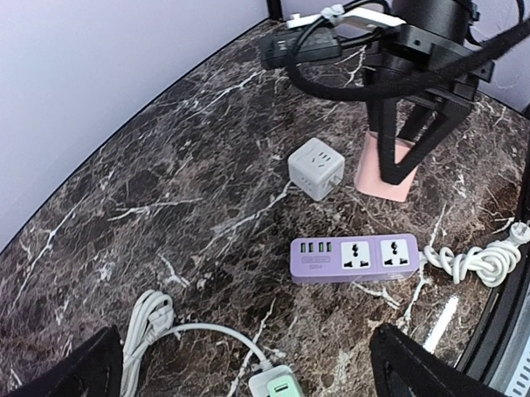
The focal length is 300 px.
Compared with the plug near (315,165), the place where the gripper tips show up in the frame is lower.
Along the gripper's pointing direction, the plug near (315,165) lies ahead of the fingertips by 29.5 centimeters.
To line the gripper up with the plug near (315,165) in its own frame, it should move 8.9 centimeters right and 3.9 centimeters down.
